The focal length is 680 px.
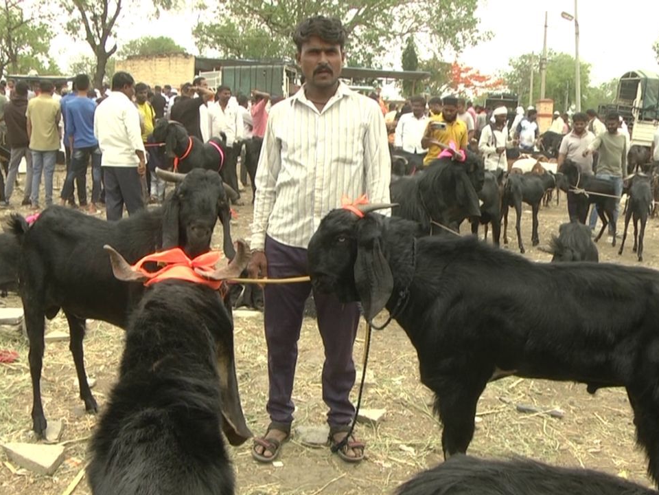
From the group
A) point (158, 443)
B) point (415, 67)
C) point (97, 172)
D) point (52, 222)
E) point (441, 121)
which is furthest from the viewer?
point (415, 67)

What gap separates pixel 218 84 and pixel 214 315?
2597 centimetres

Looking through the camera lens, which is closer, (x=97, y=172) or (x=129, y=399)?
(x=129, y=399)

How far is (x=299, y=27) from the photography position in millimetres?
3600

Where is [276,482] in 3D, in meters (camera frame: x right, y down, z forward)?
(-0.30, 1.32, 3.83)

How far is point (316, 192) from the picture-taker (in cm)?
370

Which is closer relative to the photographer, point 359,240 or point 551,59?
point 359,240

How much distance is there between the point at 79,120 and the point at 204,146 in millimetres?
1997

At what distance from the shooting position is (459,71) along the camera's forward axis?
56391mm

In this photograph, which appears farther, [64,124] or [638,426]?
[64,124]

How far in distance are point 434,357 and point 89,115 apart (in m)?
9.31

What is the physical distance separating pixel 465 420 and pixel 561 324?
0.68 m

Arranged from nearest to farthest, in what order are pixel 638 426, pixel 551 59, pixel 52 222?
pixel 638 426 → pixel 52 222 → pixel 551 59

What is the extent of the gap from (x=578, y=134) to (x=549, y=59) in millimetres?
72634

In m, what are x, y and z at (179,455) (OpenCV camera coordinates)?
(-0.46, 0.64, 2.10)

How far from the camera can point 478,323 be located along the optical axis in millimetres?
3364

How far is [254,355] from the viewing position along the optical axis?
5.89 meters

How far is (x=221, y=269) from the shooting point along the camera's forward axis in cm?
270

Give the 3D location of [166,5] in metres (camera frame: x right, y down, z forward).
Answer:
(-7.74, -11.50, 32.49)

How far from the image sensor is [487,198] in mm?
10052

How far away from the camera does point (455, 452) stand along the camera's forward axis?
3461mm

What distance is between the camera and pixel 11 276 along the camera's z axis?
309 inches

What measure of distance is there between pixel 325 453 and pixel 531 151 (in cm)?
1678
